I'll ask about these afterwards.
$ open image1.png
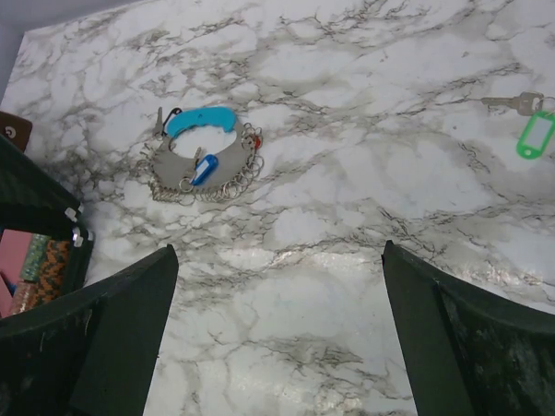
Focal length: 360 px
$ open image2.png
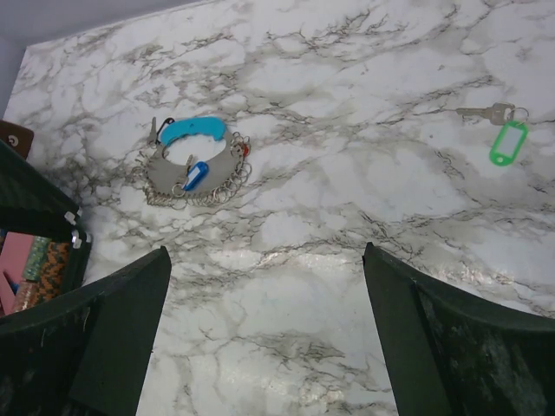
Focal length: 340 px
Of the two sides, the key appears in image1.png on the right.
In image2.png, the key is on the right.
